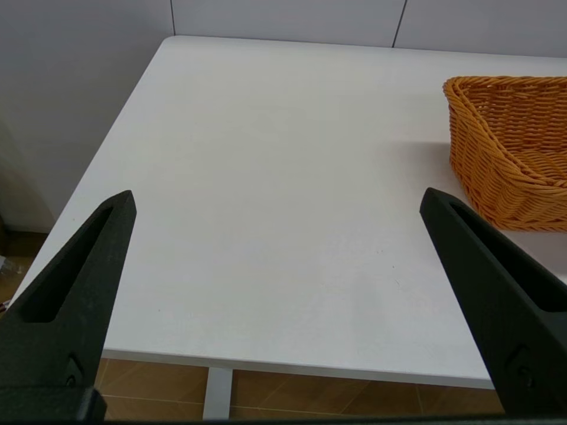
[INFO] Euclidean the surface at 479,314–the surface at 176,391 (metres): 0.97
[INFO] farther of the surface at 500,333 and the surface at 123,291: surface at 123,291
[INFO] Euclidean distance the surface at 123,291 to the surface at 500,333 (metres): 0.29
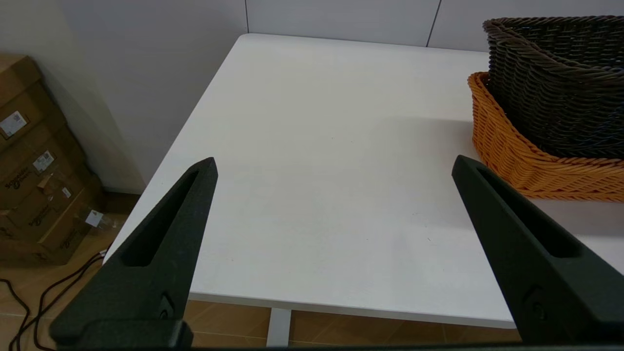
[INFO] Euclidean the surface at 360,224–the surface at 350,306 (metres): 0.10
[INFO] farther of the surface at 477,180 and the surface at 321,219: surface at 321,219
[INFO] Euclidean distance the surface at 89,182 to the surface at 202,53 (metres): 0.75
